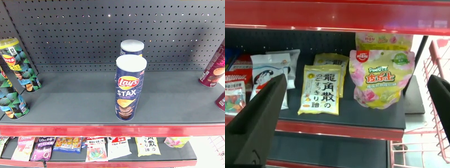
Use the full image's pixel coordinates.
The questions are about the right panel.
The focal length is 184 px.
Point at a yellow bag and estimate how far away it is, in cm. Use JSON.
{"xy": [320, 89], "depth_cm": 62.4}
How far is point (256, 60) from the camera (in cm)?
65.7
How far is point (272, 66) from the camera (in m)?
0.648
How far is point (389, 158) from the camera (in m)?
0.916
